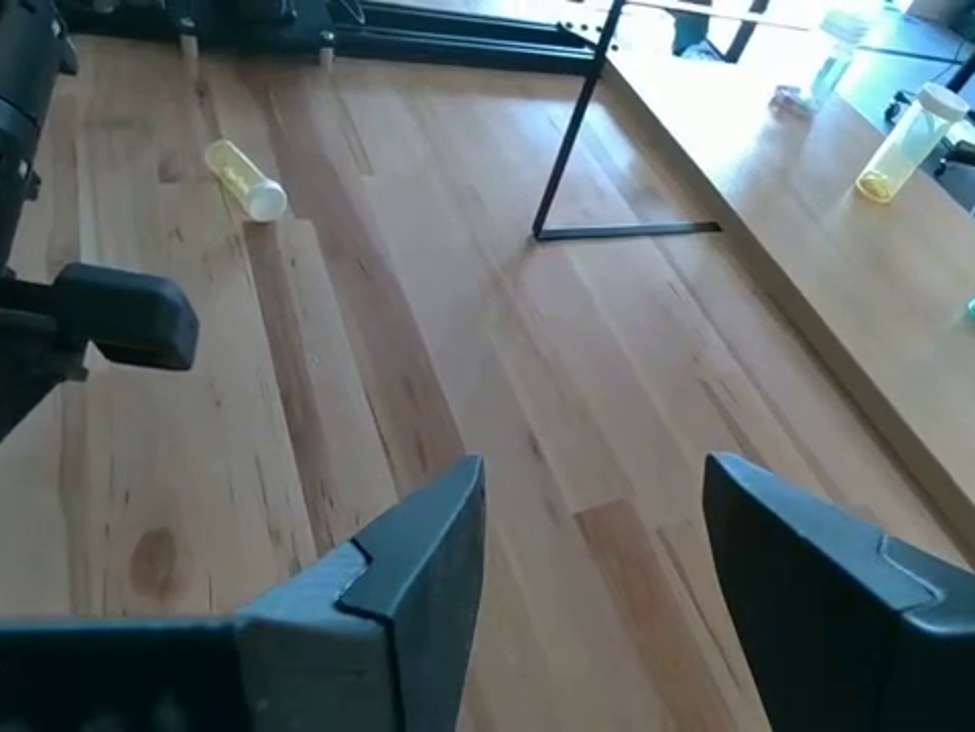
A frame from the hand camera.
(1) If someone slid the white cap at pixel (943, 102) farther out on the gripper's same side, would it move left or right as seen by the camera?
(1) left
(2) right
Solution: (2)
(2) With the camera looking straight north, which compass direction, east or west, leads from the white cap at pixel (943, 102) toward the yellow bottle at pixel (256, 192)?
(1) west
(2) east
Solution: (1)
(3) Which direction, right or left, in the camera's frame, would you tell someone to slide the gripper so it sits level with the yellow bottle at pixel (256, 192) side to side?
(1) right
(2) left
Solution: (2)
